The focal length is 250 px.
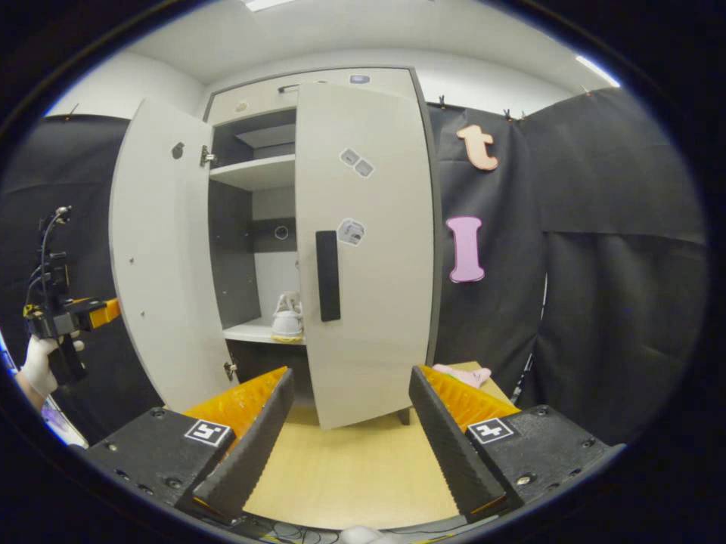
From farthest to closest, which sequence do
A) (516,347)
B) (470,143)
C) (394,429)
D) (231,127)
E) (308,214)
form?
1. (516,347)
2. (470,143)
3. (394,429)
4. (231,127)
5. (308,214)

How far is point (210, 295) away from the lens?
0.474 m

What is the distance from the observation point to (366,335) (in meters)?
0.443

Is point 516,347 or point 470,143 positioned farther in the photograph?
point 516,347

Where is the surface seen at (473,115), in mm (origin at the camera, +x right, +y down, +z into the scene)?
(592, -915, 904)

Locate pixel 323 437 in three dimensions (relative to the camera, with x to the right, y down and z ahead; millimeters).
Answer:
(-98, 515, 512)

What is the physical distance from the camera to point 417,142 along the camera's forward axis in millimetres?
415

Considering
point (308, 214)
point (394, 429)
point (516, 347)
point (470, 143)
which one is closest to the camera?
point (308, 214)

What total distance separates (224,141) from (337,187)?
1.350 feet

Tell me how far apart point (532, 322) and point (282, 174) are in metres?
1.361

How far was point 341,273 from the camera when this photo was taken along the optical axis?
411mm

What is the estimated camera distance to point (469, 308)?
3.487 feet

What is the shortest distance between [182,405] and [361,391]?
1.234ft

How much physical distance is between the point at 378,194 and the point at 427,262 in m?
0.176

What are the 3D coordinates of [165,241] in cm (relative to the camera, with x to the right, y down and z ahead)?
(-34.8, -6.6, 32.1)

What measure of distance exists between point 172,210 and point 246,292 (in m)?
0.419

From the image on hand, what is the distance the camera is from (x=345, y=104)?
0.357 m

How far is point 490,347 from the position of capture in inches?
42.66

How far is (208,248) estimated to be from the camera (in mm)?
469

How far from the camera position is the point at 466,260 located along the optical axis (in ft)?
3.389

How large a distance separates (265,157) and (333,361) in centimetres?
74.1

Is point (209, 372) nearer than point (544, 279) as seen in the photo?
Yes

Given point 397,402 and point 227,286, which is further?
point 227,286
